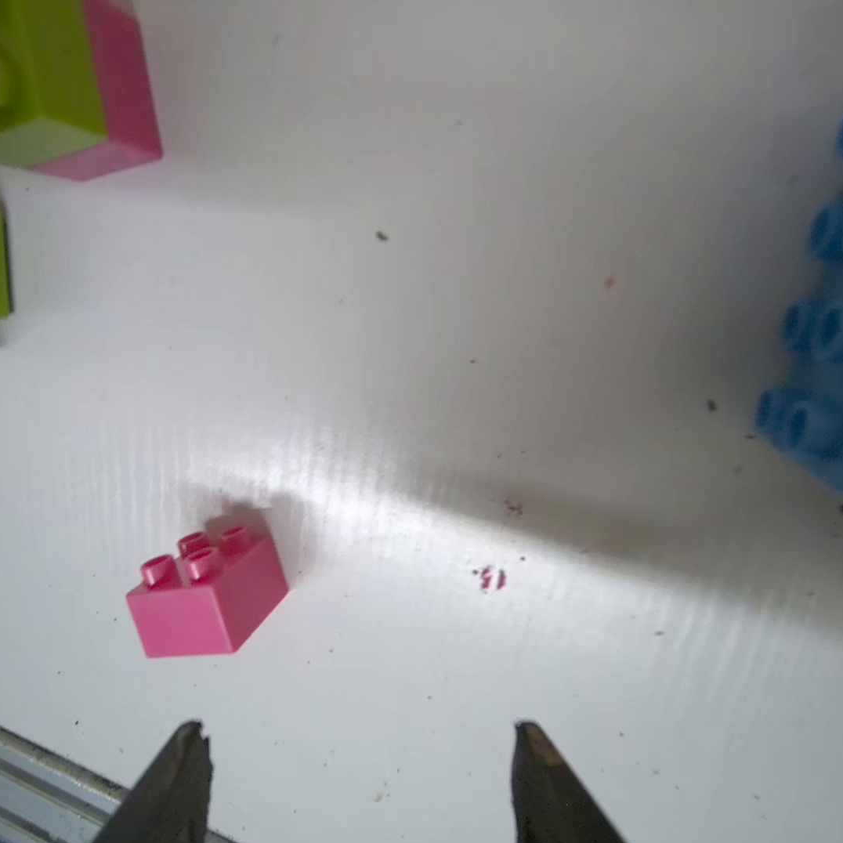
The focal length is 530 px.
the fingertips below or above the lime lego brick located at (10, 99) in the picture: below
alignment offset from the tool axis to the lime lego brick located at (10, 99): left: 7.4 cm; up: 10.2 cm
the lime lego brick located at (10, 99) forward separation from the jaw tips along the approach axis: 6.9 cm
